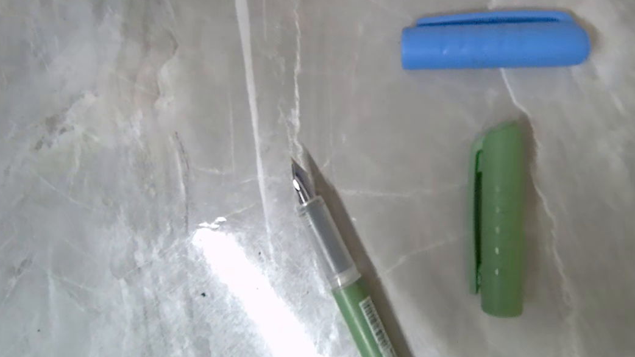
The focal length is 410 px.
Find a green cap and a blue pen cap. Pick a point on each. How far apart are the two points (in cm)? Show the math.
Green cap: pixel (499, 150), depth ≈ 13.2 cm
Blue pen cap: pixel (515, 38), depth ≈ 12.9 cm
Offset in the image plane ≈ 3.3 cm
Depth offset = 13.2 − 12.9 = 0.3 cm
Distance = √(offset in the image plane² + depth offset²) = √(3.3² + 0.3²) = 3.3 cm
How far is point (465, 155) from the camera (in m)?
0.143
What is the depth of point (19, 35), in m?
0.173
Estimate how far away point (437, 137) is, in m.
0.144
